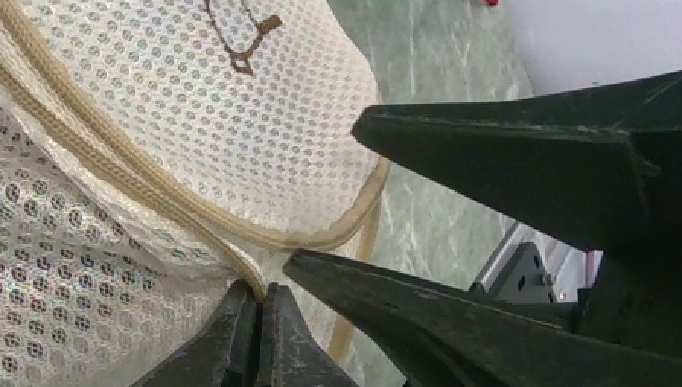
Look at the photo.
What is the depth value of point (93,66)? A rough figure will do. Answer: 14 cm from the camera.
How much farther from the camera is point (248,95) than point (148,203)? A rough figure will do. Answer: 5 cm behind.
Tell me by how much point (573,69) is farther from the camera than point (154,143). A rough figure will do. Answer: I'd say 50 cm.
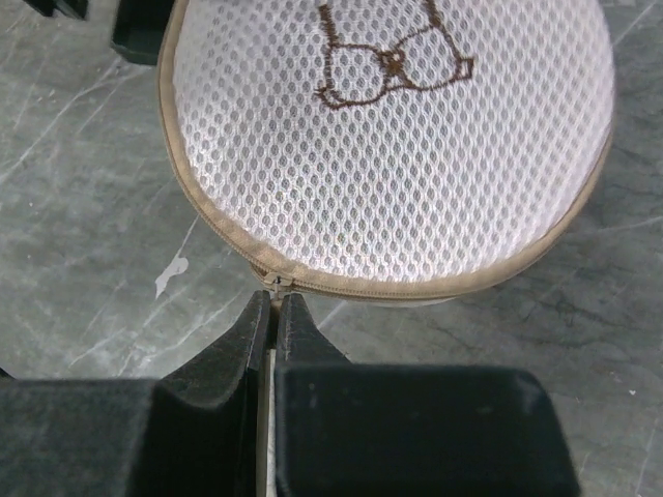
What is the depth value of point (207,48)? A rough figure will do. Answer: 15 cm from the camera.
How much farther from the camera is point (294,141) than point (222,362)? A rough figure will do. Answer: 7 cm behind.
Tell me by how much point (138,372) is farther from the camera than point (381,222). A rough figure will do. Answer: I'd say 14 cm.
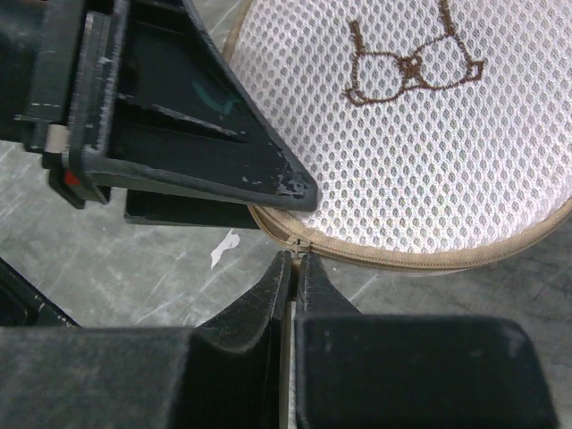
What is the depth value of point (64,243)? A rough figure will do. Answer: 38 cm from the camera.
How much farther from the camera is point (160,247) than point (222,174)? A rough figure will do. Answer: 20 cm behind.
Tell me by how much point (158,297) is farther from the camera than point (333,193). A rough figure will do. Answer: I'd say 18 cm.
